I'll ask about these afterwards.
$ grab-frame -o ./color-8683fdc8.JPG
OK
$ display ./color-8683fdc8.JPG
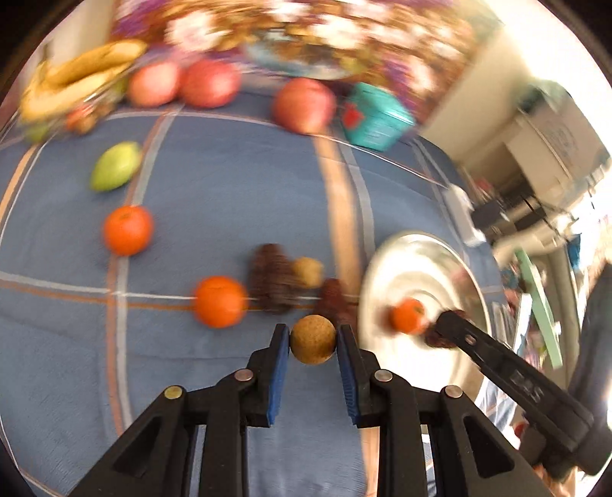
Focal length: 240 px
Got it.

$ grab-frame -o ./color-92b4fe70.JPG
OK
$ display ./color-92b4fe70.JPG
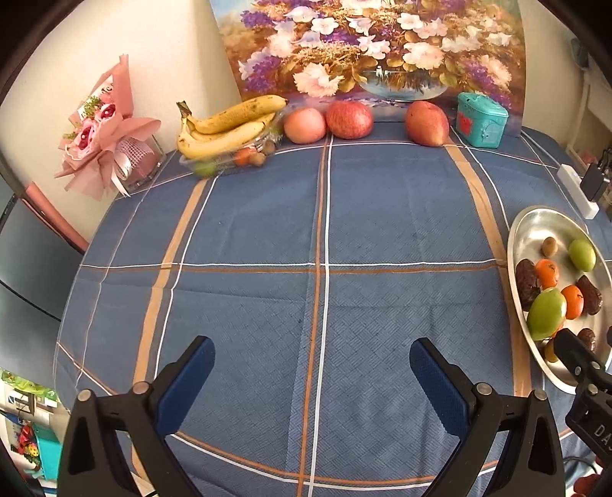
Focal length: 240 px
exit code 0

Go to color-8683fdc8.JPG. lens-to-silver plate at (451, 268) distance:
0.279 meters.
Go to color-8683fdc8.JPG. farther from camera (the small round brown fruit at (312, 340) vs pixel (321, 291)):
Pixel (321, 291).
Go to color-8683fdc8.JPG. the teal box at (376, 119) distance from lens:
0.272 meters.
